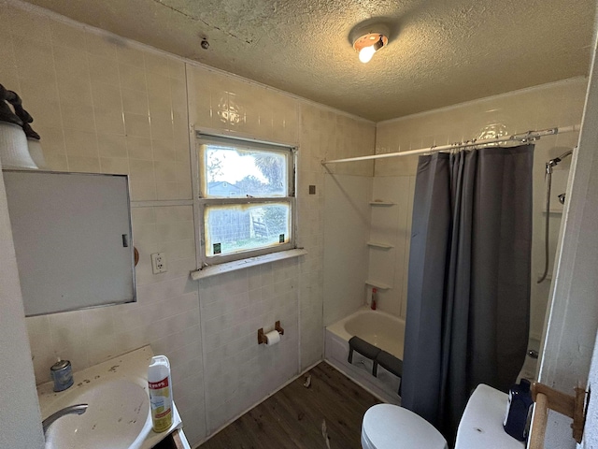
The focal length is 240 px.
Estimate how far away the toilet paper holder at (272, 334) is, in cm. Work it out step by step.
Edge pixels: (257, 332), (284, 332)
True span ≈ 20.7 cm
Span in pixels = 284 - 257 = 27 px
Distance from the camera = focal length * true span / span in pixels = 240 * 20.7 / 27 = 184.0 cm
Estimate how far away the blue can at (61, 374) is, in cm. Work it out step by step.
Edge pixels: (61, 359), (61, 391)
True span ≈ 13.9 cm
Span in pixels = 391 - 359 = 32 px
Distance from the camera = focal length * true span / span in pixels = 240 * 13.9 / 32 = 104.2 cm
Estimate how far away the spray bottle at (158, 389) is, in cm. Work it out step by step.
Edge pixels: (157, 355), (163, 432)
True span ≈ 28.0 cm
Span in pixels = sqrt((163 - 157)^2 + (432 - 355)^2) = 77 px
Distance from the camera = focal length * true span / span in pixels = 240 * 28.0 / 77 = 87.3 cm
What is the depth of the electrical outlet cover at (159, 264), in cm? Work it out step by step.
Edge pixels: (158, 252), (158, 273)
True span ≈ 11.9 cm
Span in pixels = 273 - 252 = 21 px
Distance from the camera = focal length * true span / span in pixels = 240 * 11.9 / 21 = 136.0 cm
